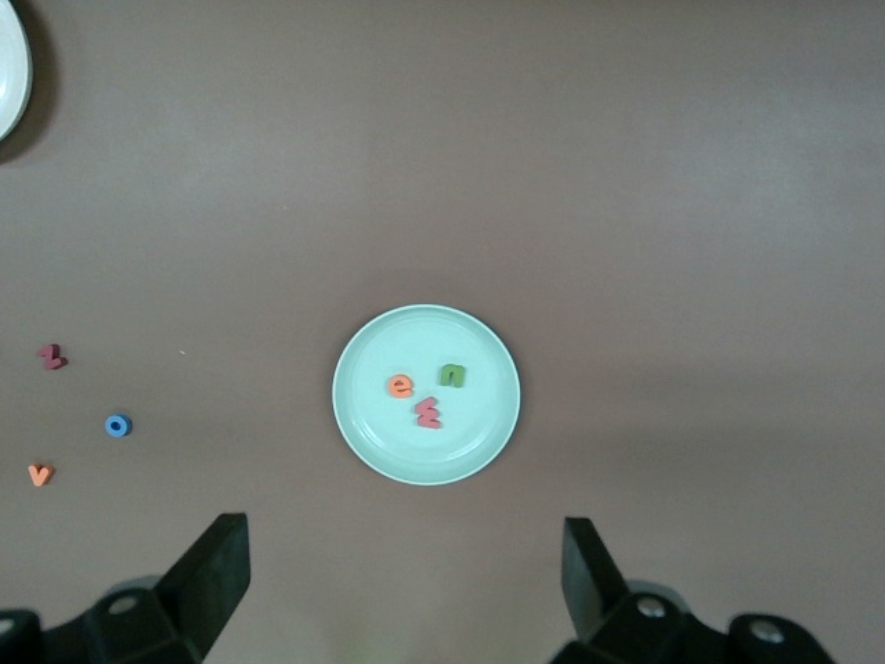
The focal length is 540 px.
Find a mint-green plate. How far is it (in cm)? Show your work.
Pixel: (412, 339)
Edges: (332, 394), (519, 394)
Size in the image = 519 - 332 = 187 px
Physical size ≈ 19.7 cm
Depth = focal length * physical size / size in the image = 540 * 19.7 / 187 = 56.9 cm
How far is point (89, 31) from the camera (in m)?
0.53
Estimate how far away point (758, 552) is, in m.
0.61
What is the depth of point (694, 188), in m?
0.55
